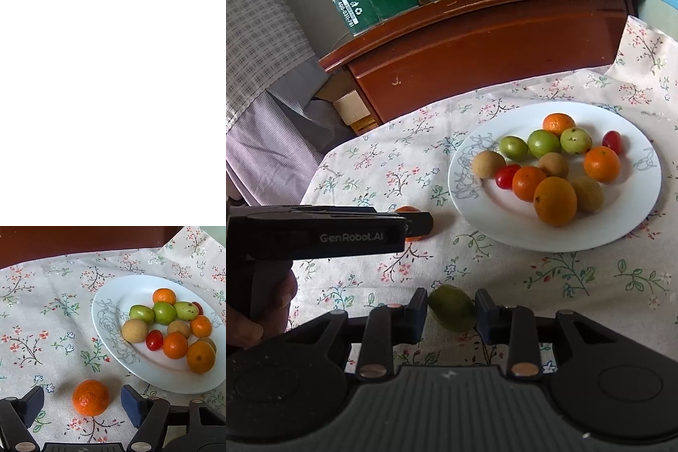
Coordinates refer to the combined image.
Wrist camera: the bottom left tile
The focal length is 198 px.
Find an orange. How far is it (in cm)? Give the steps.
Location: (90, 398)
Opposite edges: (72, 402), (109, 393)
Size in pixels = √((109 − 72)² + (402 − 393)²) = 38 px
Real size ≈ 3.1 cm
Depth = focal length × real size ÷ size in pixels = 198 × 3.1 ÷ 38 = 16.2 cm
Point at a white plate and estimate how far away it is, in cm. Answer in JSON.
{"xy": [110, 297], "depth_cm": 25.5}
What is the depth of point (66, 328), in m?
0.224
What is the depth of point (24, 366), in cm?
19.4
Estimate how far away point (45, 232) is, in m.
0.268
